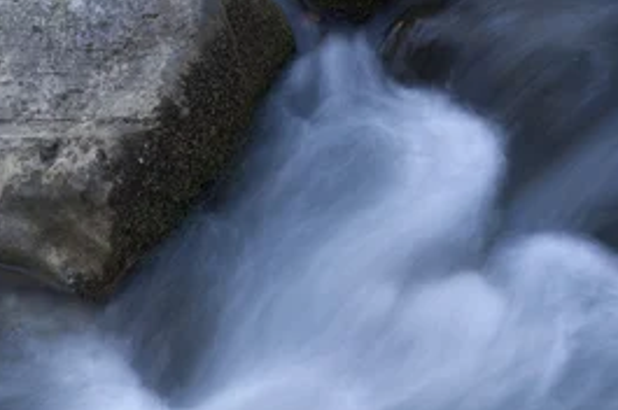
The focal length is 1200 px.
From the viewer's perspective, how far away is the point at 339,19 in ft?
24.4

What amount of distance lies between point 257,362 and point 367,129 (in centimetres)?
174

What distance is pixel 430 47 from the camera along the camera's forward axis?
7.40 metres

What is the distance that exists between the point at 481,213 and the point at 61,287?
231 centimetres

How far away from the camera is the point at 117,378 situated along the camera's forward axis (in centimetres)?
605

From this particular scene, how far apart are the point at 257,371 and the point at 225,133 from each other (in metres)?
1.38

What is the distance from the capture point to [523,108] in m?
7.11

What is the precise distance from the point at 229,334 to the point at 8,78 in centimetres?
180

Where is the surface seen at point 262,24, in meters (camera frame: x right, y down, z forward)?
(-0.27, -1.04, 6.95)

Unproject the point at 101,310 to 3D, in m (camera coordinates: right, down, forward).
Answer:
(-1.07, 0.55, 6.22)

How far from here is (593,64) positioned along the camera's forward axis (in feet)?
23.7

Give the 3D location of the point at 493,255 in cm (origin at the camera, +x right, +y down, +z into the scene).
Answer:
(99, 27, 650)

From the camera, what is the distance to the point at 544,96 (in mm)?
7116

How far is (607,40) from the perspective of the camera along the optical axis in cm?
735

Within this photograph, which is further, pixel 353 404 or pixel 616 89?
pixel 616 89

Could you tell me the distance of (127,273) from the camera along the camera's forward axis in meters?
6.29

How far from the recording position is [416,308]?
20.6 feet

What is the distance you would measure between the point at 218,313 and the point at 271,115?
1364 mm

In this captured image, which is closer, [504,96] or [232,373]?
[232,373]

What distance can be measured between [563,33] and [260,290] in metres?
2.54

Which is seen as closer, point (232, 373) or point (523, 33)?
point (232, 373)
